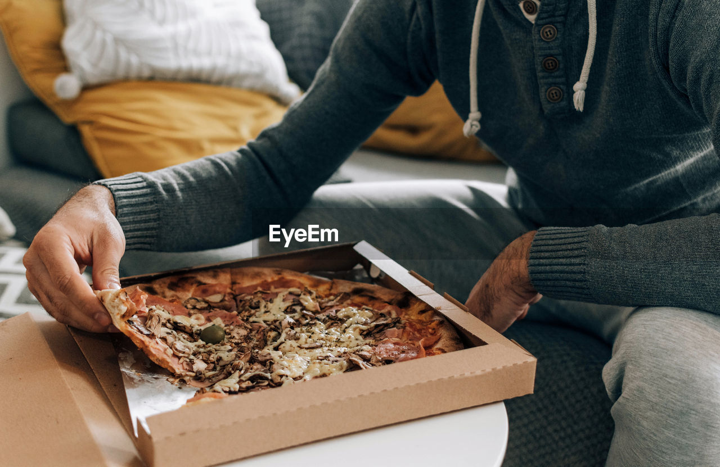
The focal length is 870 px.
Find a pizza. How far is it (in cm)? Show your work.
Position in the image: (271, 328)
Endpoints: (113, 322), (455, 334)
Apparent size = sqrt((455 - 113)**2 + (334 - 322)**2) = 342 px
Actual size ~ 30.0 cm
Distance from the camera = focal length * actual size / apparent size = 870 * 30.0 / 342 = 76.3 cm
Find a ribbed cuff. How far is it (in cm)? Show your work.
Position in the image: (135, 210)
Endpoints: (123, 176), (149, 249)
Apparent size = sqrt((149 - 123)**2 + (249 - 176)**2) = 77 px
Actual size ~ 8.0 cm
Distance from the camera = focal length * actual size / apparent size = 870 * 8.0 / 77 = 90.4 cm
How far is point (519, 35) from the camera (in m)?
0.916
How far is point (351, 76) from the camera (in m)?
1.028
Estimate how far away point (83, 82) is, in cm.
126.9
